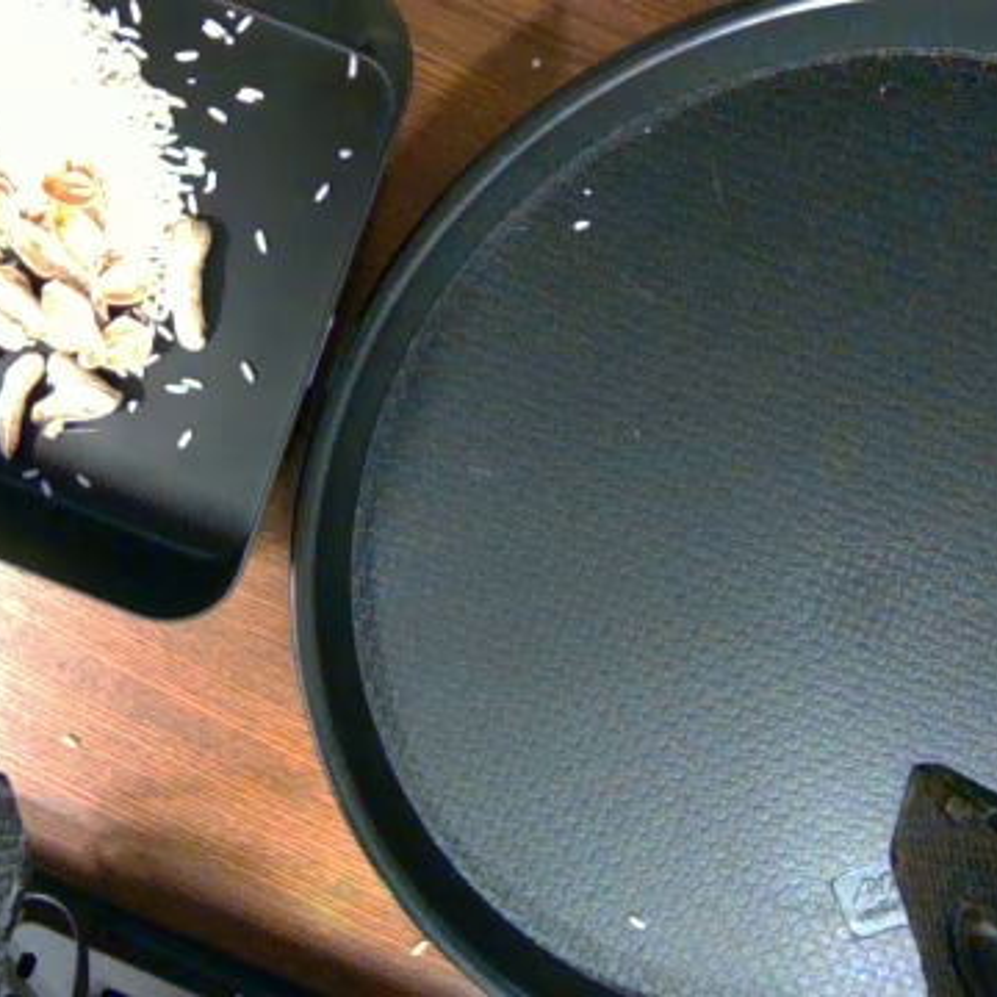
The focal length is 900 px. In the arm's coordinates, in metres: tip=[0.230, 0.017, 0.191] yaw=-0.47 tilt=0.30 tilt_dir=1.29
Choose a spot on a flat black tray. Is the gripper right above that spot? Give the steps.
Flat black tray: at (220, 416)
Going straight down, the gripper lands at: (501, 506)
Offset right in the picture ≈ -0.092 m
Offset up in the picture ≈ 0.027 m
Picture right, in the arm's axes = (cos(yaw), sin(yaw)) = (cos(-0.47), sin(-0.47)) = (0.892, -0.453)
Picture up, in the arm's axes = (-sin(yaw), cos(yaw)) = (0.453, 0.892)
Move = offset right × picture right + offset up × picture up = -0.092 × (0.892, -0.453) + 0.027 × (0.453, 0.892) = (-0.070, 0.066) m
New position = tip + move = (0.230, 0.017) + (-0.070, 0.066) = (0.160, 0.083) m
Length of the move = √((-0.070)² + 0.066²) = 0.096 m
Lined up (within 0.02 m)? 0.096 ≥ 0.02, so no
